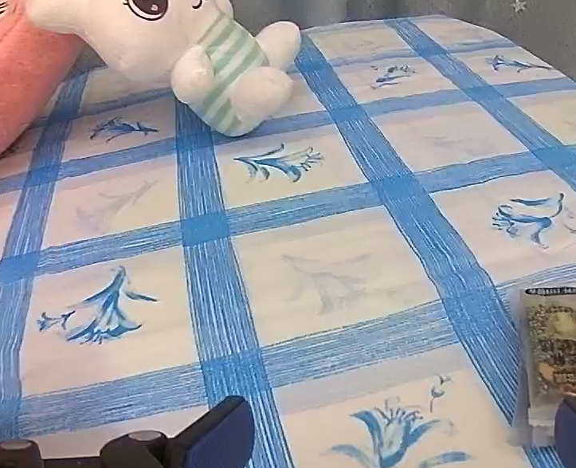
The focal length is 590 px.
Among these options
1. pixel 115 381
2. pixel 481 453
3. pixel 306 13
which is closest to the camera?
pixel 481 453

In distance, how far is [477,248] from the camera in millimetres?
308

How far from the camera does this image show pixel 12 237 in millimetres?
364

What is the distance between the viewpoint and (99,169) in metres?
0.420

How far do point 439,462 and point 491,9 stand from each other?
67.0 centimetres

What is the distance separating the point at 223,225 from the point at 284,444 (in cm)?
15.2

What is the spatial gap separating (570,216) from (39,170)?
37.9 centimetres

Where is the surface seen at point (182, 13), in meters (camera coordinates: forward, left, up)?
(0.375, 0.075, 0.146)

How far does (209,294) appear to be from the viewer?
0.989 feet

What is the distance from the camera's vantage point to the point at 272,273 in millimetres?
310

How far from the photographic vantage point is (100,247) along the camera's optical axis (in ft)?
1.129

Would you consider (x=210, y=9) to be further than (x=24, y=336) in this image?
Yes

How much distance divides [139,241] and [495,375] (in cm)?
21.2

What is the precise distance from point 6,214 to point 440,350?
0.306 m

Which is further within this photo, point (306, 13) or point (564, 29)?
point (564, 29)

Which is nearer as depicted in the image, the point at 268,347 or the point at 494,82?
the point at 268,347

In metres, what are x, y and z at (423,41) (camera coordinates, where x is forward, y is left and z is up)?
(0.576, -0.132, 0.198)

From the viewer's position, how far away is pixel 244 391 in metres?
0.251

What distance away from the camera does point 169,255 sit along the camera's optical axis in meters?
0.330

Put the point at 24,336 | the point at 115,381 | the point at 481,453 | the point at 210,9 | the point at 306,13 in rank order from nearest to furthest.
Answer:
1. the point at 481,453
2. the point at 115,381
3. the point at 24,336
4. the point at 210,9
5. the point at 306,13

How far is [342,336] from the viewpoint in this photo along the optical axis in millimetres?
271

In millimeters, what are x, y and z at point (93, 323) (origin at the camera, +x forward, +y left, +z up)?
(294, 102, -44)

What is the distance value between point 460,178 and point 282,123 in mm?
148
